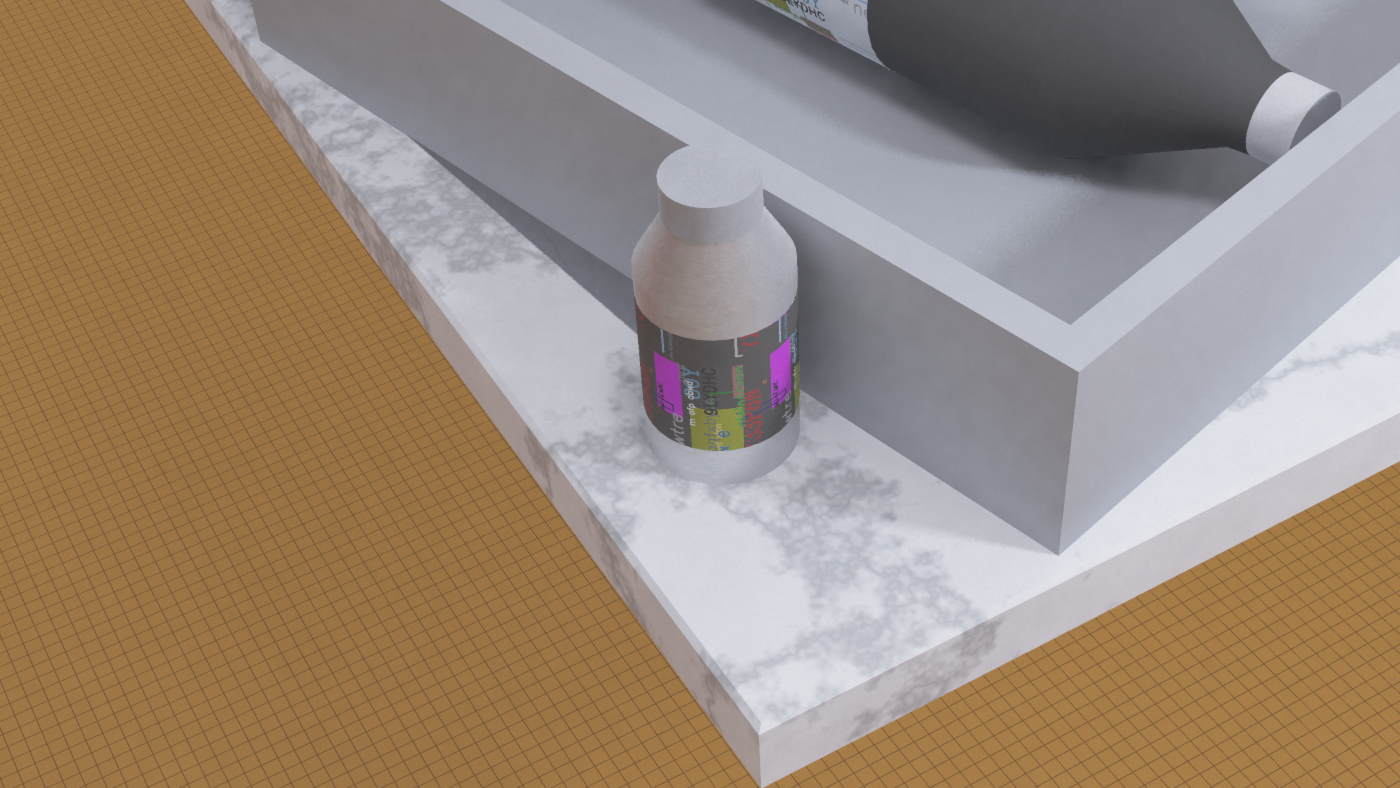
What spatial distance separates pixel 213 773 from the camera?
62.50 inches

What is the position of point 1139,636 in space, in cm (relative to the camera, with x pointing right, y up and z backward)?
(34.8, -19.2, -164.1)

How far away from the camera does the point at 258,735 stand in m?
1.611

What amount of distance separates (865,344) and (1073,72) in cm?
13.1

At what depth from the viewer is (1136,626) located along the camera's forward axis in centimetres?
164.9

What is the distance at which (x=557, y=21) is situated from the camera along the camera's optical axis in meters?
0.822

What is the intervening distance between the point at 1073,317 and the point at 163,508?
1259 mm

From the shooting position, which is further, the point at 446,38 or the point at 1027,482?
the point at 446,38

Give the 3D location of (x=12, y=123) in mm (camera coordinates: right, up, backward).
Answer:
(-731, 288, -2208)

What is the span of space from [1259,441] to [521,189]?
26.8cm

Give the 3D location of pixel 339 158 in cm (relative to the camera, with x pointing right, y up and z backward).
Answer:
(-13.4, 8.7, -76.9)

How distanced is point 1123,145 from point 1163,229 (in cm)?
3.3

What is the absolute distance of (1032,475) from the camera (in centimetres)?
60.2

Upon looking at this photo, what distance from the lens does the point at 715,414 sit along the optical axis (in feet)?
2.032

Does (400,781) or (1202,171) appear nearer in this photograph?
(1202,171)

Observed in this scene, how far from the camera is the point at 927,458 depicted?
2.089 feet

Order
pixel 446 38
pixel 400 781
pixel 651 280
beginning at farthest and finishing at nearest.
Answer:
pixel 400 781 → pixel 446 38 → pixel 651 280

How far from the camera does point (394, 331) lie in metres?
1.942

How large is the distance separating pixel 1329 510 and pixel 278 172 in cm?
108.4

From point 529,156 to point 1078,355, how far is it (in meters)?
0.233

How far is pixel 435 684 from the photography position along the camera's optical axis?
1.639 meters

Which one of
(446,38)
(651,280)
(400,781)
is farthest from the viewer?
(400,781)
